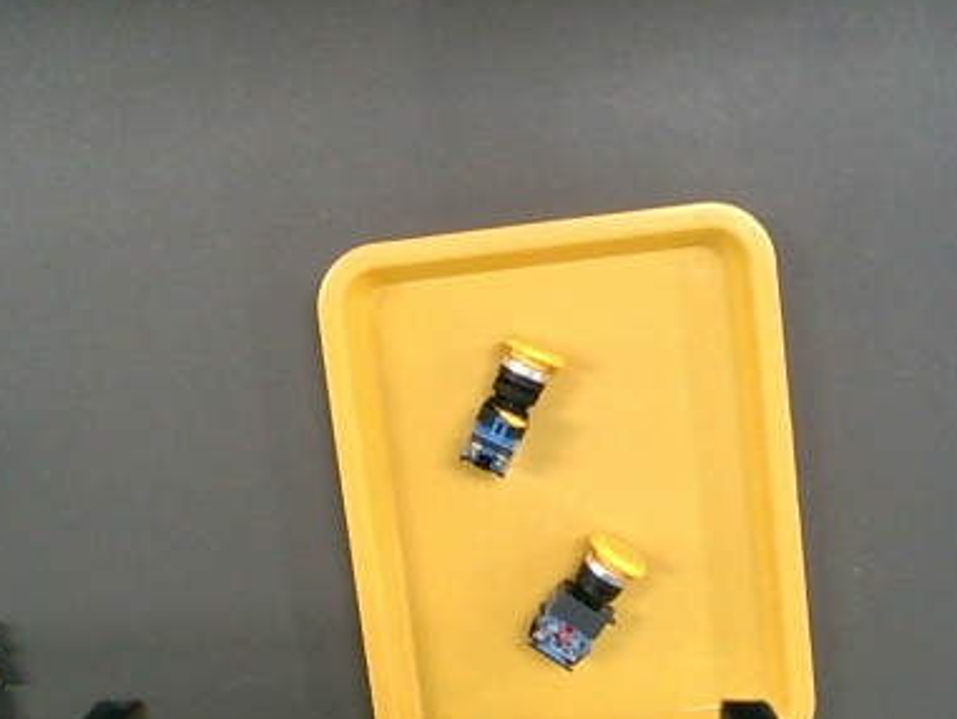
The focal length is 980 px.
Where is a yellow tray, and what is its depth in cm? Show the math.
Position in the image: (659, 438)
Edges: (349, 526), (793, 474)
Size in pixels = √((793 - 349)² + (526 - 474)²) = 447 px
Physical size ≈ 26.5 cm
Depth = focal length · physical size / size in pixels = 980 · 26.5 / 447 = 58.1 cm
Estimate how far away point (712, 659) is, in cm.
60.6
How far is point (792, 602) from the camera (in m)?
0.58
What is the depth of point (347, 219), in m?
0.59
